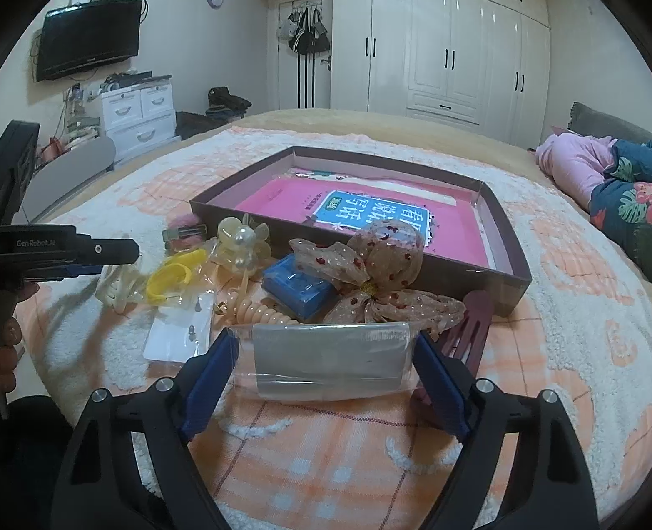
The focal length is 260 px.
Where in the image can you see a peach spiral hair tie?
(261, 313)

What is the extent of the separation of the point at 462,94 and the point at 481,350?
279.4 centimetres

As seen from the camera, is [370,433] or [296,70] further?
[296,70]

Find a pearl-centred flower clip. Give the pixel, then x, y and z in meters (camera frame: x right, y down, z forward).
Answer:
(242, 246), at (-0.057, -0.012, 0.169)

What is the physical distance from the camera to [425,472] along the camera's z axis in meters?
0.082

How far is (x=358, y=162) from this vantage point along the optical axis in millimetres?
361

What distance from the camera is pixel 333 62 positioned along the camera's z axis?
2031mm

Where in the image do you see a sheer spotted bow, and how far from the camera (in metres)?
(369, 276), 0.155 metres

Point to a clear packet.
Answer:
(327, 359)

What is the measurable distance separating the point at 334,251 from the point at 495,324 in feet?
0.433

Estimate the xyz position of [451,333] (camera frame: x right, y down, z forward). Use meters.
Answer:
(0.079, 0.043, 0.143)

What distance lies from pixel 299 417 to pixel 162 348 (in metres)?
0.085

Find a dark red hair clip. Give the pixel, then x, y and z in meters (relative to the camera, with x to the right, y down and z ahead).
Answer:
(469, 330), at (0.092, 0.042, 0.141)

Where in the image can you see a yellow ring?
(173,276)

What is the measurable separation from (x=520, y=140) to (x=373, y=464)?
3107 millimetres

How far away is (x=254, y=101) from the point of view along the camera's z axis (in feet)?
8.584

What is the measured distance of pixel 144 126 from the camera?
1.062 meters

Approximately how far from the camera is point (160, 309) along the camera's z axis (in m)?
0.143

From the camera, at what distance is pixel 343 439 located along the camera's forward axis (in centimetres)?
9.9

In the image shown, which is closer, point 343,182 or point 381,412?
point 381,412

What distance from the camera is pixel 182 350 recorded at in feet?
0.401

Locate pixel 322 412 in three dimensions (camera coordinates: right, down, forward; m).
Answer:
(-0.001, 0.071, 0.110)

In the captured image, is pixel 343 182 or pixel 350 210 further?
pixel 343 182
